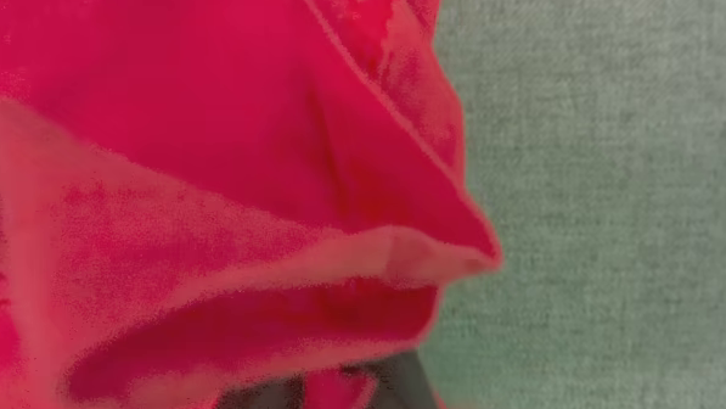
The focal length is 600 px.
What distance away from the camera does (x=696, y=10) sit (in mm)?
118

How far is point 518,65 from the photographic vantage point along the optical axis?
0.12 m

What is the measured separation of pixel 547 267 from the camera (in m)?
0.13

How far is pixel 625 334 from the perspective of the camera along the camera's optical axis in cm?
13.0

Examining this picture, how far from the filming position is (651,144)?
0.12m

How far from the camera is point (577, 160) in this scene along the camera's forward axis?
122mm

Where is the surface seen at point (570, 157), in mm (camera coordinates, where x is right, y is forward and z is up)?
(41, 121, 9)

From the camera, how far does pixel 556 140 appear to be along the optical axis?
0.12 meters

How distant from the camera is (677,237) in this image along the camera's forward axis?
128 millimetres

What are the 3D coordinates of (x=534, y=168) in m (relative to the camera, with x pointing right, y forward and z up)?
(0.034, 0.122, 0.007)

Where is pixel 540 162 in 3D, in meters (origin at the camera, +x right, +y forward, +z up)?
(0.035, 0.121, 0.008)

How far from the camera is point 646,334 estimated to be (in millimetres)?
131

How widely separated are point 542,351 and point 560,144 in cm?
4.3
